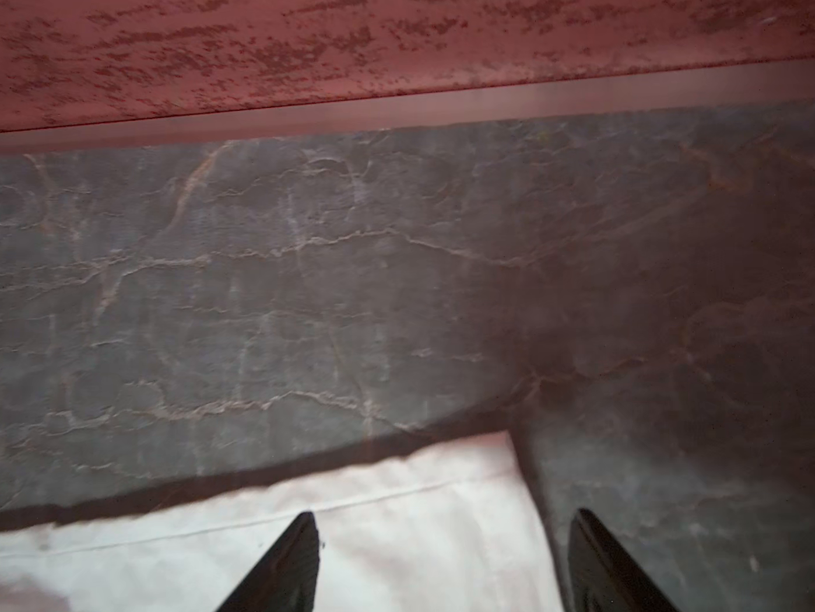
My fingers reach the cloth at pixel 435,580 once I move 0.0 inches to the right, 2.4 inches down and 1.1 inches forward.
